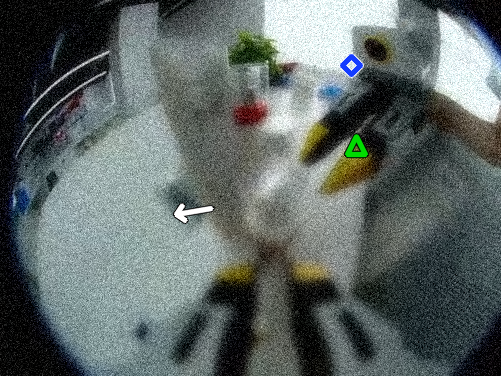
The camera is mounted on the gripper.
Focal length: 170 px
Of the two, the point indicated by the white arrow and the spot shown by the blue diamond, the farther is the spot shown by the blue diamond.
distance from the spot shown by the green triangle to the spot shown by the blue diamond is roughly 84 inches
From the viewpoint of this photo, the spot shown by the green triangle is 4 inches away.
